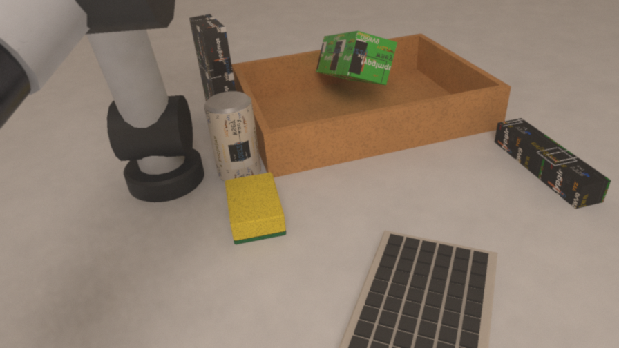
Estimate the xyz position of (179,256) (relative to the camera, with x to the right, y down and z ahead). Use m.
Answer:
(-0.158, 0.101, 0.580)

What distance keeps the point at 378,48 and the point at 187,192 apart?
0.375 metres

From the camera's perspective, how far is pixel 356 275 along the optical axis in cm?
53.6

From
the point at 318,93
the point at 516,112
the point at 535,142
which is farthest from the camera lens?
the point at 318,93

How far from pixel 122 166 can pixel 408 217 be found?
1.514ft

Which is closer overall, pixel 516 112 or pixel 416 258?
pixel 416 258

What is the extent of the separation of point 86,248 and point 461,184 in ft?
1.668

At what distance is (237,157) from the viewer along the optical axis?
0.673 metres

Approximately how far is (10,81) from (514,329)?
0.460 meters

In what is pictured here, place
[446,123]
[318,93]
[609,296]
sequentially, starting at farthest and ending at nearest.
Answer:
[318,93]
[446,123]
[609,296]

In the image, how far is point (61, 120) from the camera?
36.31 inches

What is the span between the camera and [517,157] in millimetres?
702

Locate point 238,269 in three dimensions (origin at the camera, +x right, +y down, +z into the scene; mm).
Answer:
(-83, 112, 555)

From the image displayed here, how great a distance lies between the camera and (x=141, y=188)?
0.661m

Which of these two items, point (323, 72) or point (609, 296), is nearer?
point (609, 296)

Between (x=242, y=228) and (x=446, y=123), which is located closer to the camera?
(x=242, y=228)

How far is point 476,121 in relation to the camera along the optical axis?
76.4cm

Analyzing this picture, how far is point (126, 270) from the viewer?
0.565m

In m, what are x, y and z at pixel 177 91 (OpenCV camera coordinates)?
(-0.281, -0.175, 1.005)

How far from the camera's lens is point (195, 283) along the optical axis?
21.29 inches

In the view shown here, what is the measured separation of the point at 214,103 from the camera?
2.137 feet

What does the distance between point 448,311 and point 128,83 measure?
44.7 centimetres

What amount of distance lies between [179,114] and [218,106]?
5.3 centimetres
